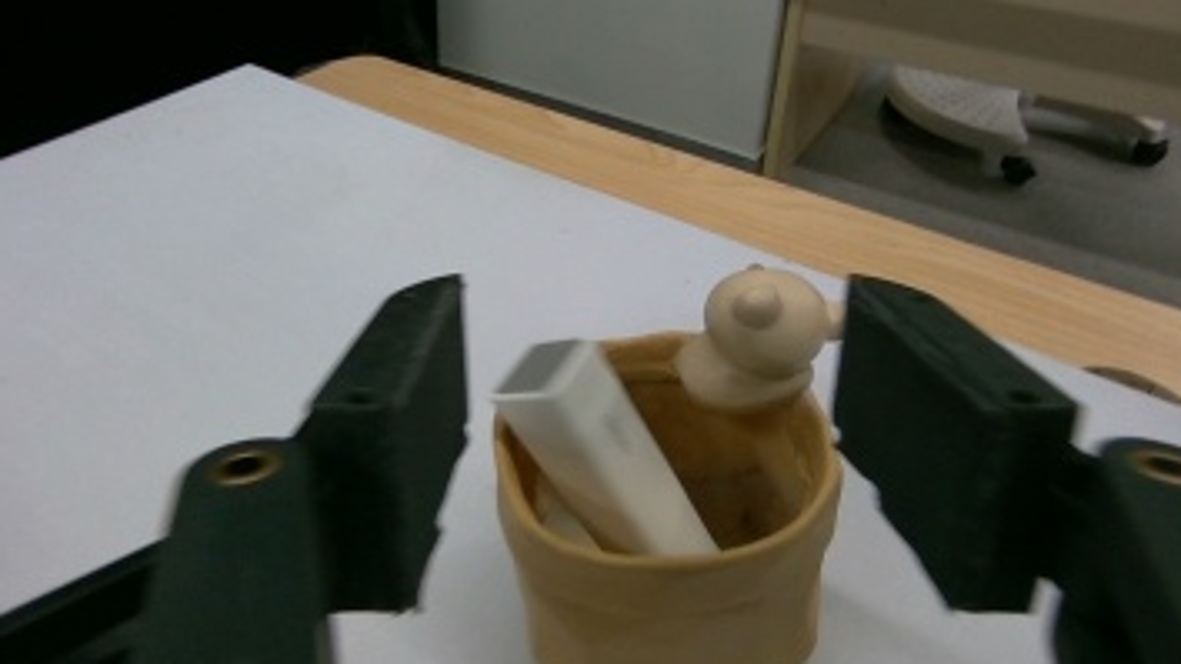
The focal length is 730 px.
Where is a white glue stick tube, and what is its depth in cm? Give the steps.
Location: (562, 402)
Opposite edges: (559, 493), (648, 434)
Size in pixels = sqrt((648 - 559)^2 + (493 - 434)^2) = 107 px
Physical size ≈ 2.4 cm
Depth = focal length * physical size / size in pixels = 730 * 2.4 / 107 = 16.4 cm
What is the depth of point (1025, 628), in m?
0.201
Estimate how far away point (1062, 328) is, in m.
0.326
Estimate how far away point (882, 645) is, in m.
0.198
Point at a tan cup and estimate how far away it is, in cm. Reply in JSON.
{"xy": [655, 618], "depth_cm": 14.5}
